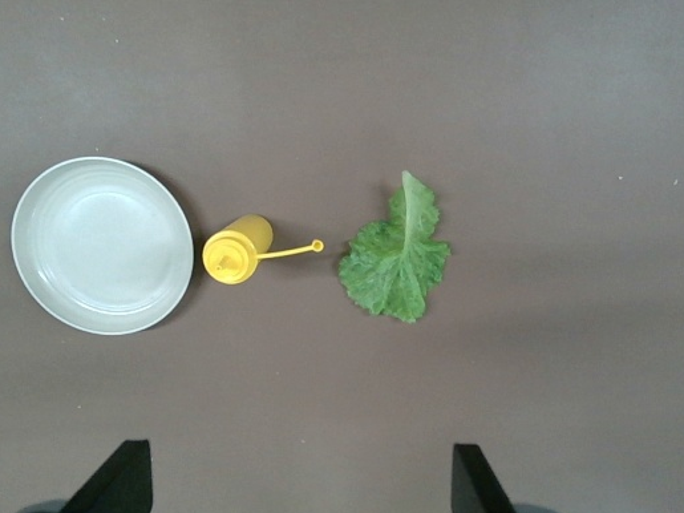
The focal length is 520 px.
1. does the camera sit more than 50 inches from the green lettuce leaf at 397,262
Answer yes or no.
no
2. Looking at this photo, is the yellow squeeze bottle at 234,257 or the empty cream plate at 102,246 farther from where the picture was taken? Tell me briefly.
Probably the empty cream plate.
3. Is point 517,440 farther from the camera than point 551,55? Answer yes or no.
yes
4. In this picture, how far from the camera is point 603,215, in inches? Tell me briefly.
Approximately 23.3 inches.
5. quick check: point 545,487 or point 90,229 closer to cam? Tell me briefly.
Should be point 90,229.
